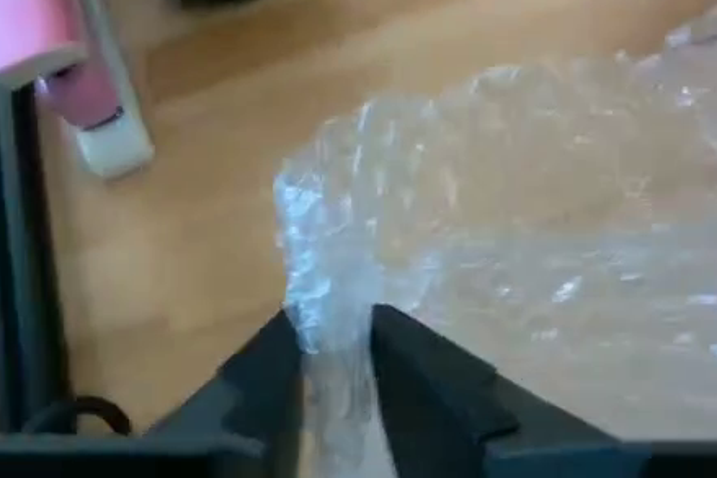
How far is the bubble wrap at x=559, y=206 displaced sideways from the gripper fingers?
(A) left by 8.3 centimeters (B) right by 8.3 centimeters
Answer: B
From the fingertips, how far forward (along the gripper axis) is the bubble wrap?
(A) 5.0 centimeters (B) 3.1 centimeters (C) 2.0 centimeters (D) 7.9 centimeters
Answer: D
